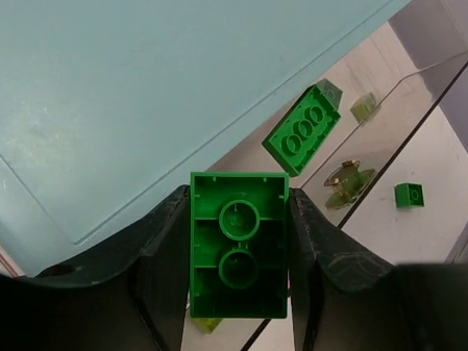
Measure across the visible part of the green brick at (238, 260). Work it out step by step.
Physical span ~ 4.8 cm
Edges: (238, 317), (239, 173)
Apparent span = sqrt((239 - 238)**2 + (317 - 173)**2) = 144 px
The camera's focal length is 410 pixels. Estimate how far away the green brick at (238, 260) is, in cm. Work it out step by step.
Distance = focal length * physical span / apparent span = 410 * 4.8 / 144 = 13.7 cm
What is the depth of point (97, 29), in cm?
15.3
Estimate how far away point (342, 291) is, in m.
0.05
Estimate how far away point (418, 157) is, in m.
0.62
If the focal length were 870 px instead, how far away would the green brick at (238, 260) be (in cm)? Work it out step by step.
Distance = focal length * physical span / apparent span = 870 * 4.8 / 144 = 29.0 cm
